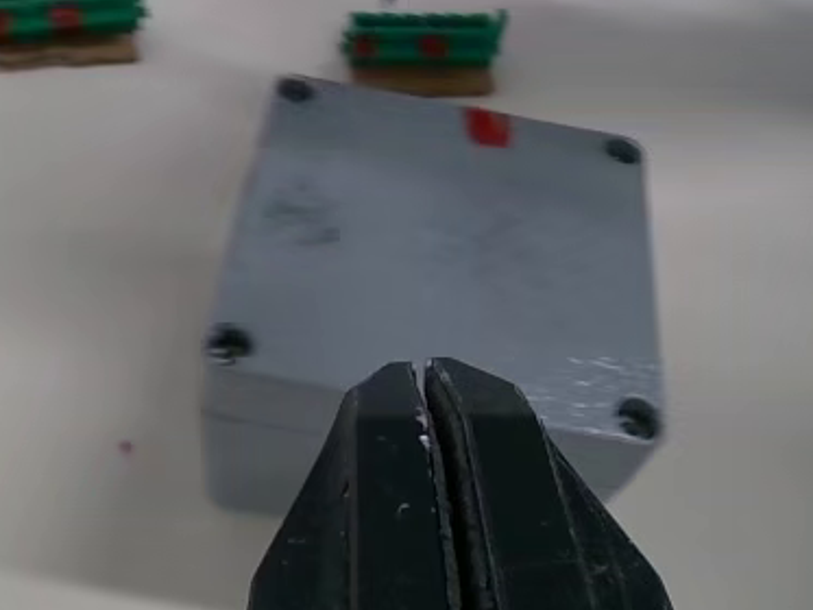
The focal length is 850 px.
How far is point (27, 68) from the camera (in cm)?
22.6
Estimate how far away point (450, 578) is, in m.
0.06
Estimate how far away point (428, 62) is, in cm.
23.5
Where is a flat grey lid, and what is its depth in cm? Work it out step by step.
Position in the image: (439, 223)
Opposite edges: (214, 296), (654, 296)
Apparent size = 654 - 214 = 440 px
True size ≈ 7.2 cm
Distance = focal length × true size / apparent size = 850 × 7.2 / 440 = 13.9 cm
